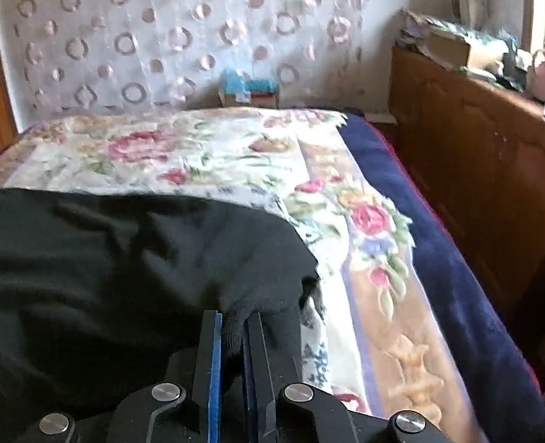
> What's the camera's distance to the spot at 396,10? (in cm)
181.7
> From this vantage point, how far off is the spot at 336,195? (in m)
0.944
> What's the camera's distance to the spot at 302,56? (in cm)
194.4
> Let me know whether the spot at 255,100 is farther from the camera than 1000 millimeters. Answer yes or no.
Yes
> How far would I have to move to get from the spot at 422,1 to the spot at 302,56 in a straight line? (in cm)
85.0
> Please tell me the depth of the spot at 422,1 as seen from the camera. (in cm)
178.7
